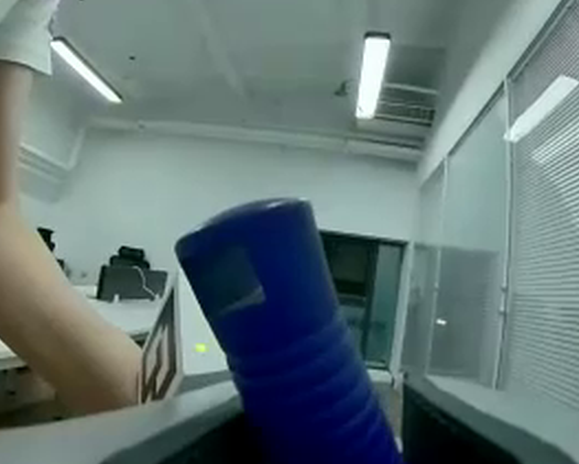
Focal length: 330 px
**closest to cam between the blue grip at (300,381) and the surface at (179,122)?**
the blue grip at (300,381)

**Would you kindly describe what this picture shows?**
A blue ribbed object stands up close in front of the camera in a white-walled room, with a person's bare arm at the left.

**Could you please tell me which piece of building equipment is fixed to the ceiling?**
Lights

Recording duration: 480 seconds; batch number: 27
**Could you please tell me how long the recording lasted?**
480 seconds

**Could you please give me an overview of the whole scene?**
The view looks up into an indoor room that resembles an office, with white walls and bright ceiling lights. Glass panels with blinds run along the right side, and a desk area sits at the left behind someone's arm. A blue cylindrical object with ridges fills the middle foreground.

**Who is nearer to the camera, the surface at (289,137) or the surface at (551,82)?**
the surface at (551,82)

